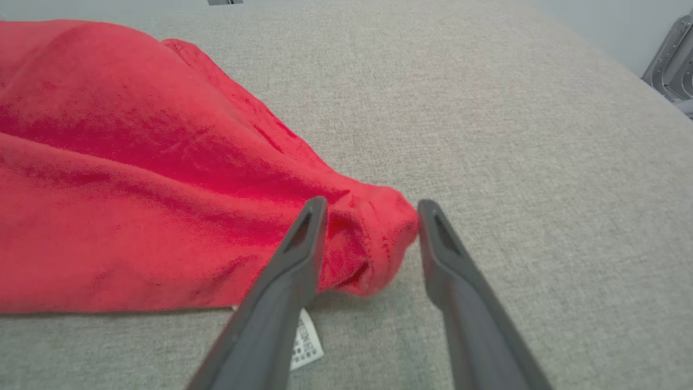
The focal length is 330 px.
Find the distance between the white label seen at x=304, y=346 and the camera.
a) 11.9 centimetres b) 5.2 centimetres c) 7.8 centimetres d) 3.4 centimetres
a) 11.9 centimetres
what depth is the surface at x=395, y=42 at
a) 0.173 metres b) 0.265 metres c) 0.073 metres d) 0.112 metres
b) 0.265 metres
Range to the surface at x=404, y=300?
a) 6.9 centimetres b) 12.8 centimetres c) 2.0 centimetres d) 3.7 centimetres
b) 12.8 centimetres
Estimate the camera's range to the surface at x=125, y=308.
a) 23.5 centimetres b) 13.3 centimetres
b) 13.3 centimetres
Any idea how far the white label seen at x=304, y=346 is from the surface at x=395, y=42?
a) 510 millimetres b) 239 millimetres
b) 239 millimetres
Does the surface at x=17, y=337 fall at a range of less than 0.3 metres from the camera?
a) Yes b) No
a) Yes
